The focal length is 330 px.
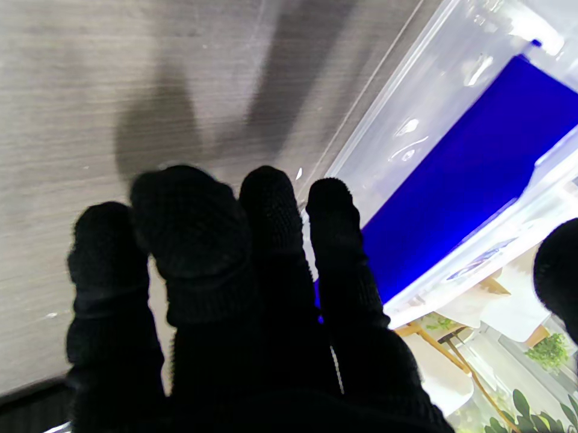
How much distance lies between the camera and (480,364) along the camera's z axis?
0.664 meters

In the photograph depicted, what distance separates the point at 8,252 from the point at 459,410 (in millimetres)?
695

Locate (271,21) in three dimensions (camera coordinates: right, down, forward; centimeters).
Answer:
(-0.5, -6.0, 10.0)

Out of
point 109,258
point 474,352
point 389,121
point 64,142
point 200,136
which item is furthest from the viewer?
point 474,352

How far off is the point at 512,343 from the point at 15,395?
0.845 meters

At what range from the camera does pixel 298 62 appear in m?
0.116

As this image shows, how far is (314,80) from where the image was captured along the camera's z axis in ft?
0.415

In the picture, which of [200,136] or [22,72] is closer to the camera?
[22,72]

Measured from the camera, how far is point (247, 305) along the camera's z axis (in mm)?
64

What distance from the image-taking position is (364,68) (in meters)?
0.133

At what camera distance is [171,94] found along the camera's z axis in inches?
4.09

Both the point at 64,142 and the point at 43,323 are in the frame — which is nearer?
the point at 64,142

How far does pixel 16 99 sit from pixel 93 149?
1.00 inches

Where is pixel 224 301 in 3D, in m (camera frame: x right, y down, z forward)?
(-0.012, 0.016, 0.061)

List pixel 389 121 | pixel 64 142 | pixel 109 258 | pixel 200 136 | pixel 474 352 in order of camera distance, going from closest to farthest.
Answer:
pixel 109 258 < pixel 64 142 < pixel 200 136 < pixel 389 121 < pixel 474 352

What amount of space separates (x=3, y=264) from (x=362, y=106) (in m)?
0.166

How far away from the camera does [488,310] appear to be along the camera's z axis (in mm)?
771

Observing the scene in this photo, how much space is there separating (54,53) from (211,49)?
41mm

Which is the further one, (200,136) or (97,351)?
(200,136)

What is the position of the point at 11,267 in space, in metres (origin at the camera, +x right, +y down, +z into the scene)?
(-0.115, 0.021, 0.131)

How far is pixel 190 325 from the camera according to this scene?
0.062m

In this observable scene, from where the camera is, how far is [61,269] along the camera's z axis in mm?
147
